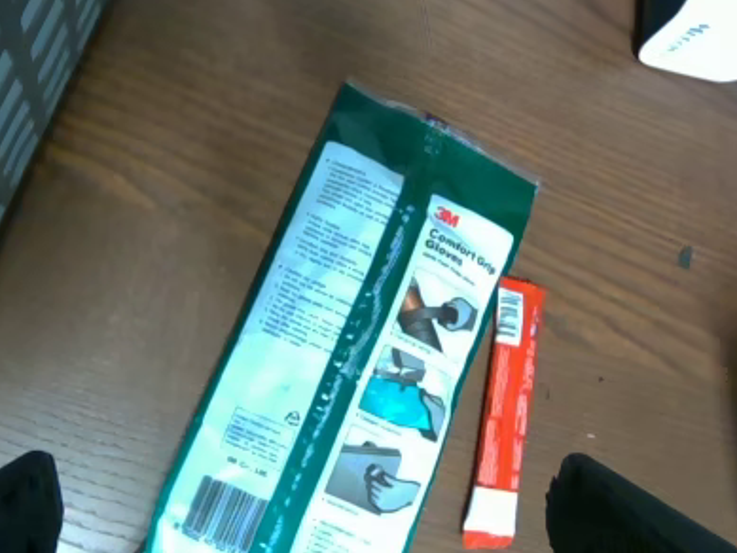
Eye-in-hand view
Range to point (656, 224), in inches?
17

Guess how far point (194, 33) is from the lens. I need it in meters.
0.35

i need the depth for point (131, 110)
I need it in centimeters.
33

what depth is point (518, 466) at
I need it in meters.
0.37

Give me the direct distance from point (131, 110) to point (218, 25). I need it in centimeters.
7

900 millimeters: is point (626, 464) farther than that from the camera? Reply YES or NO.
NO

